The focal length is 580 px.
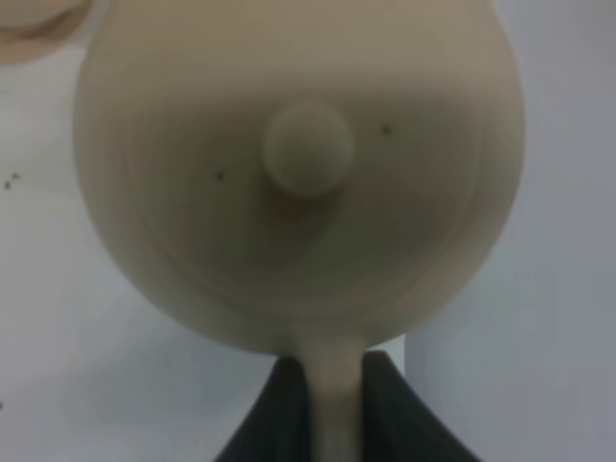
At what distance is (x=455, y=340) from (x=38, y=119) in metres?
0.252

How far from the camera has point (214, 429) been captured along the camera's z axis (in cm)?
22.7

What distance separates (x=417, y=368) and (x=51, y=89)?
0.257 metres

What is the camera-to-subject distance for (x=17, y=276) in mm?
170

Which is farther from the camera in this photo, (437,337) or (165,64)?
(437,337)

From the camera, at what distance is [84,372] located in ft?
0.611

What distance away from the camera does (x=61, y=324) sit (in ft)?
0.590

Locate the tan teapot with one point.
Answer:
(299, 164)

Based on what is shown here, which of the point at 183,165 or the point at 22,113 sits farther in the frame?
the point at 22,113

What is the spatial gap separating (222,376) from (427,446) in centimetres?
15.8

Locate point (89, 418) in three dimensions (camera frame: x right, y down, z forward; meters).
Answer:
(-0.070, 0.059, 0.188)

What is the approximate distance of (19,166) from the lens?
0.168m

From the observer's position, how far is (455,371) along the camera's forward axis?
33.8 cm

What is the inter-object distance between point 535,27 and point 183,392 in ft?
0.802

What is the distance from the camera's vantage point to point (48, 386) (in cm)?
17.8

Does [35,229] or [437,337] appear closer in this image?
[35,229]

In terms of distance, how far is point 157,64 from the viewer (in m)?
0.134

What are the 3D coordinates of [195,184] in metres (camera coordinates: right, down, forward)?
(-0.026, -0.012, 0.137)
